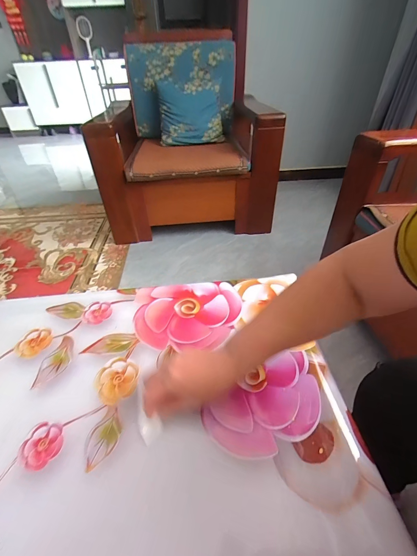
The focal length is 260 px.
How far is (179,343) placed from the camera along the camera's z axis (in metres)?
0.44

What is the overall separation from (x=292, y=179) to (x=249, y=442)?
7.538ft

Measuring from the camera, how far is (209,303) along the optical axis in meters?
0.51

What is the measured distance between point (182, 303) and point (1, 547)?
14.46 inches

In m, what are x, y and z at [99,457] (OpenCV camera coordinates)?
(-0.132, 0.218, 0.317)

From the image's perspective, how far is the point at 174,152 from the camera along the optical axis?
151.0cm

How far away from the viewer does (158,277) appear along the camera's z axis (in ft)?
4.76

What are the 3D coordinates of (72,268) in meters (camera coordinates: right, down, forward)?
(-0.705, -0.050, 1.354)

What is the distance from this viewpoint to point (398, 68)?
1.14 m

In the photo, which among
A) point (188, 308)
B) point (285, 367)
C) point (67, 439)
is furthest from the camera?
point (188, 308)

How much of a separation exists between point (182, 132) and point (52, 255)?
3.391ft

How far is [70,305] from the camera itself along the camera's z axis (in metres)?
0.52

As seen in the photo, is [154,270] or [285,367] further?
[154,270]

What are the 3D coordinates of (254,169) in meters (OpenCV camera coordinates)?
(0.250, -0.592, 1.428)

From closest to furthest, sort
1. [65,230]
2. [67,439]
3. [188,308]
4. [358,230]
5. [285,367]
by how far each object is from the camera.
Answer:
1. [67,439]
2. [285,367]
3. [188,308]
4. [358,230]
5. [65,230]

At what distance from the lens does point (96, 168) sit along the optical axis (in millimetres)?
1274

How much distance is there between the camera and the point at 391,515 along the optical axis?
27.3 cm

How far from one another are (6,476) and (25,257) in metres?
1.44

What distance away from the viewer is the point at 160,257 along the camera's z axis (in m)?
1.57

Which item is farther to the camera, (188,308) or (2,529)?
(188,308)

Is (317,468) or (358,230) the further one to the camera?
(358,230)

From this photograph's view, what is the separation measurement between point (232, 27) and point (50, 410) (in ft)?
7.08

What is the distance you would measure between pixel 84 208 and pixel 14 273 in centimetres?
78.9
